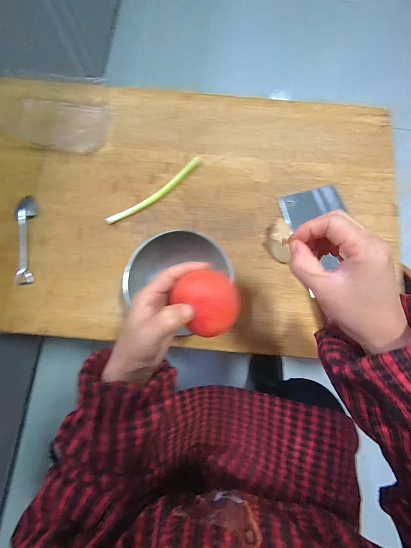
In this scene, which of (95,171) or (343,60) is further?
(343,60)

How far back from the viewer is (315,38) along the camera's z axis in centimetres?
132.0

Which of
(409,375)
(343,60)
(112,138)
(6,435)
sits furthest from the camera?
(343,60)

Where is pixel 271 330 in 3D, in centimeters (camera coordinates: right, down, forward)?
(10.1, 8.7, 39.1)

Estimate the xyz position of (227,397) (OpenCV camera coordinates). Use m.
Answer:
(0.035, 0.197, 0.404)

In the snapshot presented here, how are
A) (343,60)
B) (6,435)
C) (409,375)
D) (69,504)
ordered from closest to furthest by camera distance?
1. (409,375)
2. (69,504)
3. (6,435)
4. (343,60)

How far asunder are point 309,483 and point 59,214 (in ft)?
1.743

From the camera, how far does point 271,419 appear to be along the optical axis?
36.8cm

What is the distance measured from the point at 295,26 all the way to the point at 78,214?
162.7 cm

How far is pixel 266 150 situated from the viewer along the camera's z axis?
1.469 feet

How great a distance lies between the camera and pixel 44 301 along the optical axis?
401 millimetres

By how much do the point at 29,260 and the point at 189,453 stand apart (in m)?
0.393

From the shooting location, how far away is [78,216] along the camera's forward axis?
0.424m

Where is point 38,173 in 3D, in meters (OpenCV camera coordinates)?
(-0.286, -0.172, 0.437)

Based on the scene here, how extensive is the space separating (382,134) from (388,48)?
1.404 metres

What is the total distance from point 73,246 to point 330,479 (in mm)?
488

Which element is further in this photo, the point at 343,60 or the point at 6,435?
the point at 343,60

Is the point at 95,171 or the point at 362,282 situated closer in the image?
the point at 362,282

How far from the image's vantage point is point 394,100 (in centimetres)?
139.1

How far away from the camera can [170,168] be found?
0.442 meters

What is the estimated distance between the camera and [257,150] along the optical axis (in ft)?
1.475

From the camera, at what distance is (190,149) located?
459 millimetres

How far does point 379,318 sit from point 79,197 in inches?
17.72
